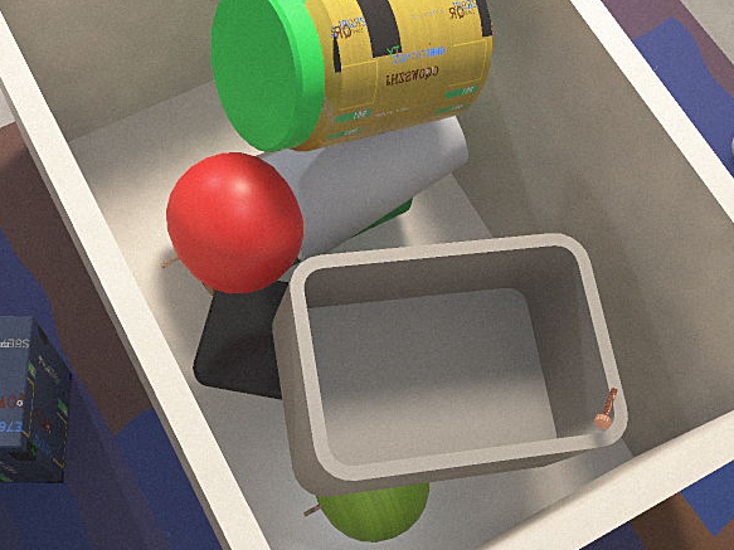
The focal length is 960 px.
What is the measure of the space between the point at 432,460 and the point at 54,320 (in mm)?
284

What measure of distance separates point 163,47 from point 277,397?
0.238 metres

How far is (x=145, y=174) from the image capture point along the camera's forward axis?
634 mm

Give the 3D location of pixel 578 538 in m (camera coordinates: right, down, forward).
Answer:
(0.078, 0.098, 0.364)

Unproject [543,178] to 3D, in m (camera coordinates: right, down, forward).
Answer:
(0.098, -0.054, 0.549)

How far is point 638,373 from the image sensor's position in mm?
551

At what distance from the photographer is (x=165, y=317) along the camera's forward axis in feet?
1.970

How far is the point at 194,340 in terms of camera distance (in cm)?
59.7

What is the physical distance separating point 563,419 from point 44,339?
0.279m

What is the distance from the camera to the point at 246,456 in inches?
22.65

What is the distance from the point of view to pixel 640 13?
0.728 metres

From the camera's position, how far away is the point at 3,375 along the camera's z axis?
464mm

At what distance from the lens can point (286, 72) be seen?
409 millimetres

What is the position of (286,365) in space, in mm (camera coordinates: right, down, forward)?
(-40, 45, 475)

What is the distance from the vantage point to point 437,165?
52.2cm
